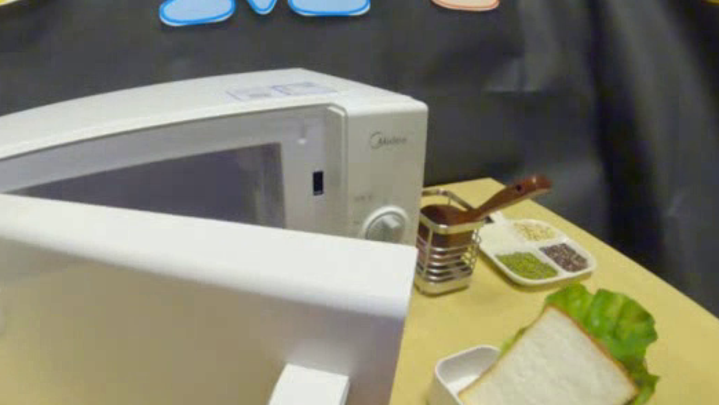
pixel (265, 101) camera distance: 35cm.
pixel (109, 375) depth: 16cm.
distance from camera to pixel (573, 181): 100cm.
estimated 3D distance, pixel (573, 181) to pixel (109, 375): 107cm.
